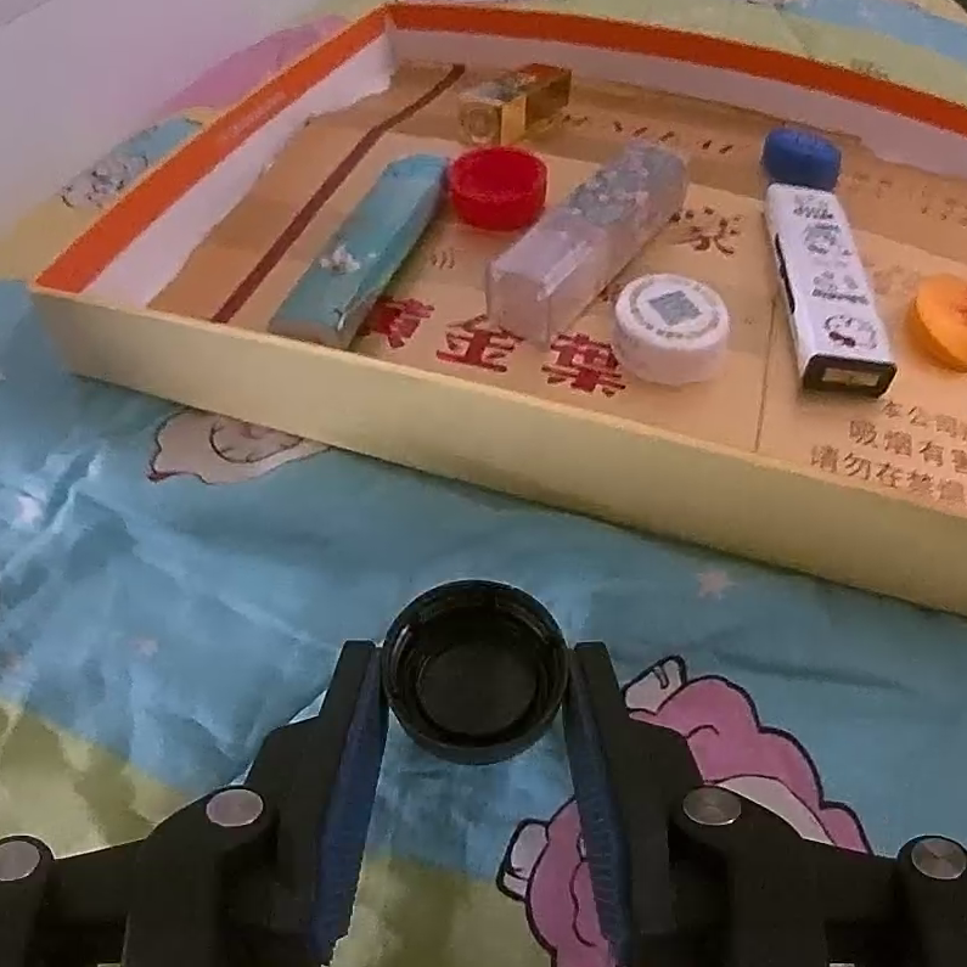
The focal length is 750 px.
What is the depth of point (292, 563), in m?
0.15
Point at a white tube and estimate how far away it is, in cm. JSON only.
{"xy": [830, 288], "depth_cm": 18.4}
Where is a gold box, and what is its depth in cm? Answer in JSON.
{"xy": [513, 106], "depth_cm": 24.0}
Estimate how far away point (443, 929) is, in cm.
10.9
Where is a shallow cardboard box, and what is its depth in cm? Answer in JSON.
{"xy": [617, 489], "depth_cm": 14.6}
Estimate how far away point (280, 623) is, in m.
0.14
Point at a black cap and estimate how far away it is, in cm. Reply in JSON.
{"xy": [477, 684], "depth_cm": 11.9}
